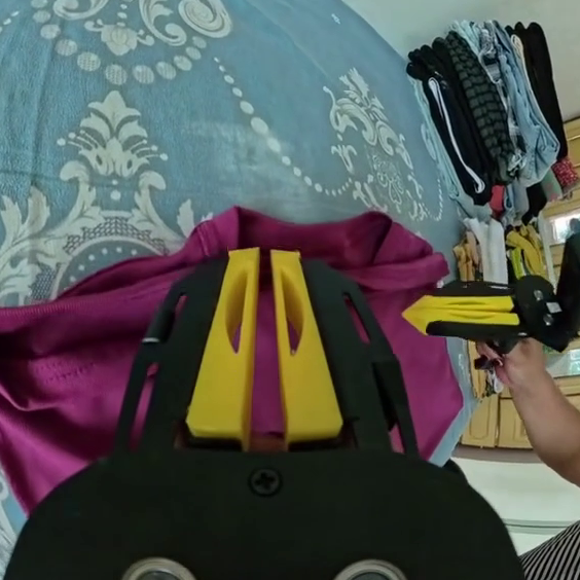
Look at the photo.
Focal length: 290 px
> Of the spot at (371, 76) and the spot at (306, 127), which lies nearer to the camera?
The spot at (306, 127).
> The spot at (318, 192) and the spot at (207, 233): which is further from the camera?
The spot at (318, 192).
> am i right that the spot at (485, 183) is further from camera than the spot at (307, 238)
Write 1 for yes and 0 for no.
1
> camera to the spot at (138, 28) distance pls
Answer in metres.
~0.236 metres.
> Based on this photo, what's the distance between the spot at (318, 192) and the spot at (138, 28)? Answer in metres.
~0.351 metres.
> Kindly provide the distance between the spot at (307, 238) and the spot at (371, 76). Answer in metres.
~0.636 metres.
